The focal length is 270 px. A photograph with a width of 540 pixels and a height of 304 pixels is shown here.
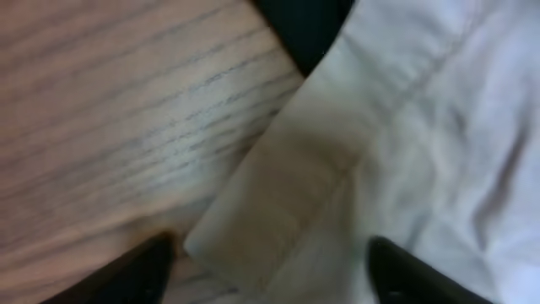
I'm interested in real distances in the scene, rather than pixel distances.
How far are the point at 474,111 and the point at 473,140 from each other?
0.42 inches

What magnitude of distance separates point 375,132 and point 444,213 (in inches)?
1.63

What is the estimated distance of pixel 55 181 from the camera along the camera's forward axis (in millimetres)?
96

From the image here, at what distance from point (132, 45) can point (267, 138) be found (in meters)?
0.058

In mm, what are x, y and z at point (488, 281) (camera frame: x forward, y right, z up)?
(108, 87, -52)

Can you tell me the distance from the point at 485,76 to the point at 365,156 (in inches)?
2.07

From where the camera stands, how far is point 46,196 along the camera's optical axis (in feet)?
0.313

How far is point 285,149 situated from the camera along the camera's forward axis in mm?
100

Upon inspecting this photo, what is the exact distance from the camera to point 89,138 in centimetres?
9.6

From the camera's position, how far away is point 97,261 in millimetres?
98

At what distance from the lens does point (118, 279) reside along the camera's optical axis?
65mm

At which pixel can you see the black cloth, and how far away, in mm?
[308,25], 96 mm

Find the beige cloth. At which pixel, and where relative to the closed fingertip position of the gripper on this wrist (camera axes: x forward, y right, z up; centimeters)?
[405, 127], offset (0.6, 5.1, 4.4)

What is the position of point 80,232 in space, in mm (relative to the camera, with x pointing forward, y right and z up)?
(97, -67, -29)

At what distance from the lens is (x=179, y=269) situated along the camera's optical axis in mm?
100

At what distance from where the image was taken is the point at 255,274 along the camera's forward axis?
4.04 inches
